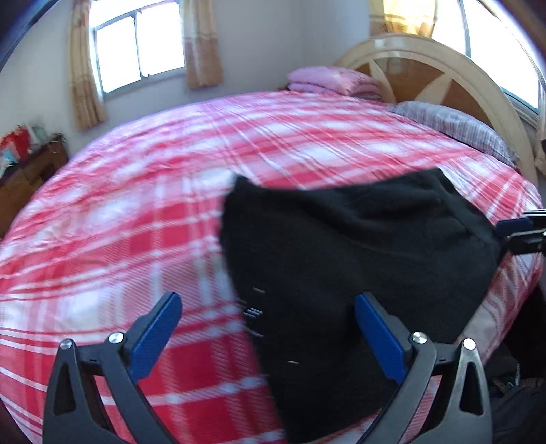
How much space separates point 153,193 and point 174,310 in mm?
221

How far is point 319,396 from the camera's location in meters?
0.082

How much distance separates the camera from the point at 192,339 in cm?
12.5

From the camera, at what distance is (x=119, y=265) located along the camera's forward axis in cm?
17.0

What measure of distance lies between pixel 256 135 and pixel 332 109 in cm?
43.2

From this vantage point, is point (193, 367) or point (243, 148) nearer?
point (193, 367)

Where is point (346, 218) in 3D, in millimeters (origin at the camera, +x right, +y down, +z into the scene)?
(58, -11, 143)

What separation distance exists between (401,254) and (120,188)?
398 mm

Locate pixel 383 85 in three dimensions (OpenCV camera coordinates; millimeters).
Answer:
(798, -1012, 994)

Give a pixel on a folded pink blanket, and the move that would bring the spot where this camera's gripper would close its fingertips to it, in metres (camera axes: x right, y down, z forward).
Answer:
(334, 80), offset (0.403, -0.930, 0.810)

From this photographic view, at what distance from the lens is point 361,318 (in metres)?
0.093

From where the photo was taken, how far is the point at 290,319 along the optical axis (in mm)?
107

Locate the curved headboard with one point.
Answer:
(444,68)

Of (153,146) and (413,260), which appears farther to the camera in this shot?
(153,146)

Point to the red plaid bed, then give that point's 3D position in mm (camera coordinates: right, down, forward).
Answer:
(137, 212), at (-169, -27, 235)

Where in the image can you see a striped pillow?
[454,126]

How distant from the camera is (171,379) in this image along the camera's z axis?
102 mm

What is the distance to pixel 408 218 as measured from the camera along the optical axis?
0.153m

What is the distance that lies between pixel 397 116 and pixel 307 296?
2.949 ft

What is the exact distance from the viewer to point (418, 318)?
0.101 m

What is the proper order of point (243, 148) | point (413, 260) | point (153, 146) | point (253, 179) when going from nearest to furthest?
point (413, 260) → point (253, 179) → point (243, 148) → point (153, 146)

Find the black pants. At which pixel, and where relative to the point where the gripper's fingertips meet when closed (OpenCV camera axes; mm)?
[358,246], offset (65, -25, 6)
